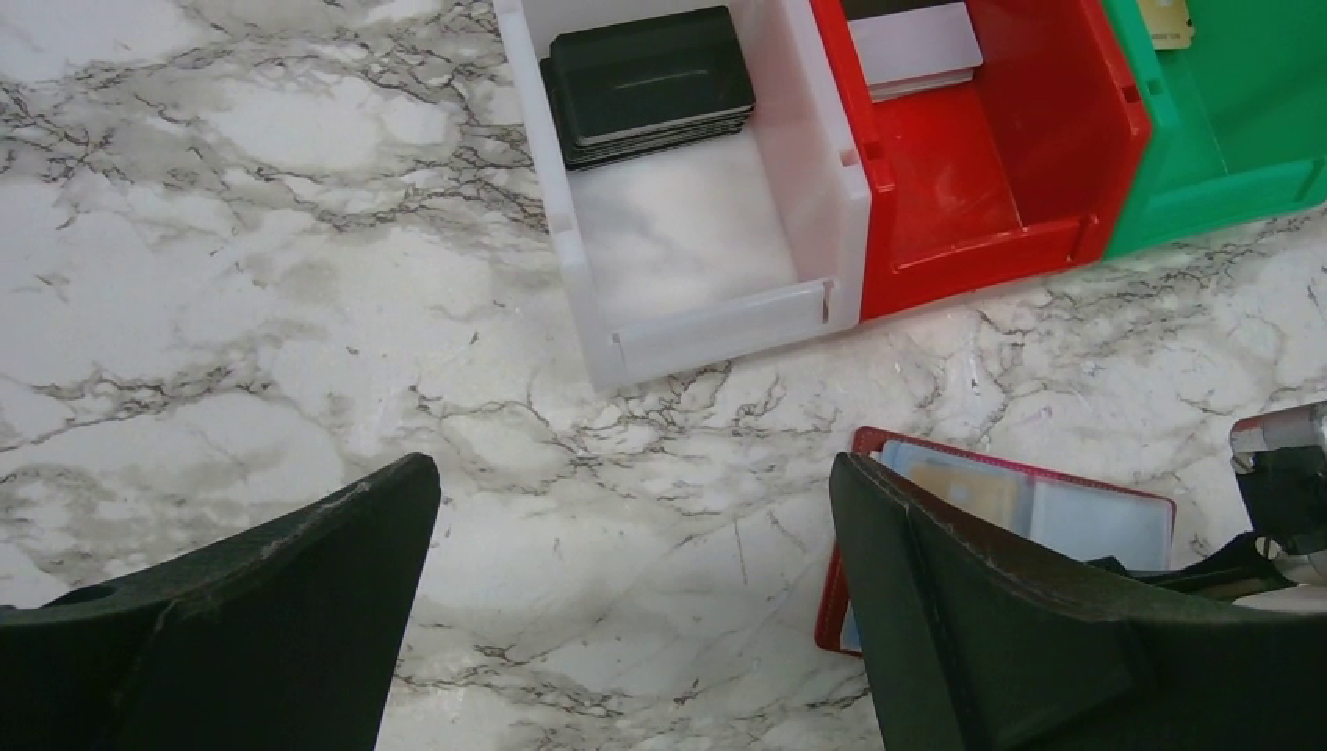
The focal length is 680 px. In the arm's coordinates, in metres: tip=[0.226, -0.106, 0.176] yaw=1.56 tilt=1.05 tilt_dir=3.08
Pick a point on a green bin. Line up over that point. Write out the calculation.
Green bin: at (1232, 93)
Going straight down, the gripper lands at: (622, 487)
Error right in the image ≈ 0.308 m
Error up in the image ≈ 0.195 m
Image right, in the arm's axes = (cos(yaw), sin(yaw)) = (cos(1.56), sin(1.56)) = (0.011, 1.000)
Image up, in the arm's axes = (-sin(yaw), cos(yaw)) = (-1.000, 0.011)
Move = error right × image right + error up × image up = 0.308 × (0.011, 1.000) + 0.195 × (-1.000, 0.011) = (-0.192, 0.310) m
Target = tip + move = (0.226, -0.106) + (-0.192, 0.310) = (0.034, 0.204) m
Distance to move = √((-0.192)² + 0.310²) = 0.365 m
Lined up already (within 0.02 m)? 0.365 ≥ 0.02, so no
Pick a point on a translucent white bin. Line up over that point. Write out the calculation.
Translucent white bin: at (706, 230)
Going straight down, the gripper lands at: (622, 487)
Error right in the image ≈ 0.040 m
Error up in the image ≈ 0.122 m
Image right, in the arm's axes = (cos(yaw), sin(yaw)) = (cos(1.56), sin(1.56)) = (0.011, 1.000)
Image up, in the arm's axes = (-sin(yaw), cos(yaw)) = (-1.000, 0.011)
Move = error right × image right + error up × image up = 0.040 × (0.011, 1.000) + 0.122 × (-1.000, 0.011) = (-0.122, 0.041) m
Target = tip + move = (0.226, -0.106) + (-0.122, 0.041) = (0.104, -0.065) m
Distance to move = √((-0.122)² + 0.041²) = 0.129 m
Lined up already (within 0.02 m)? 0.129 ≥ 0.02, so no
